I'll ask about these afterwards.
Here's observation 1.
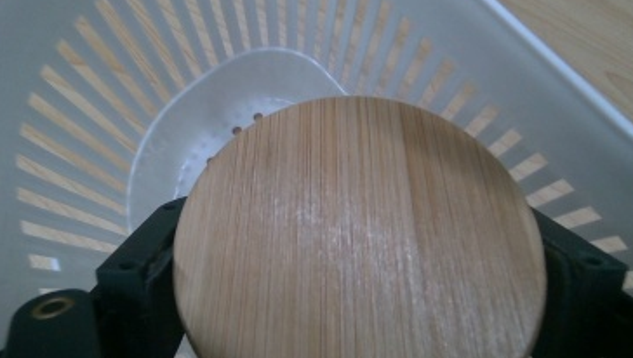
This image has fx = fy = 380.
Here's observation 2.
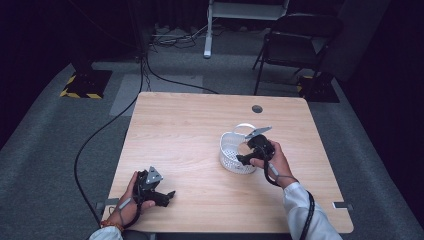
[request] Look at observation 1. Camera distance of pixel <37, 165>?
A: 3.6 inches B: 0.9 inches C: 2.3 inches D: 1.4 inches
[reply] A
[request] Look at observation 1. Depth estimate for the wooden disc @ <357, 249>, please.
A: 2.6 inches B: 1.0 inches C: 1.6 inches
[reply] A
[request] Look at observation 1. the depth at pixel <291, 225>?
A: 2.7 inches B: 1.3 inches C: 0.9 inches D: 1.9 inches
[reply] A
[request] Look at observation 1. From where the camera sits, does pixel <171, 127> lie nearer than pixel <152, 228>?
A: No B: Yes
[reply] A
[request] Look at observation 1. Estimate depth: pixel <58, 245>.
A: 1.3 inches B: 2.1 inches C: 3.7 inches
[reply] C
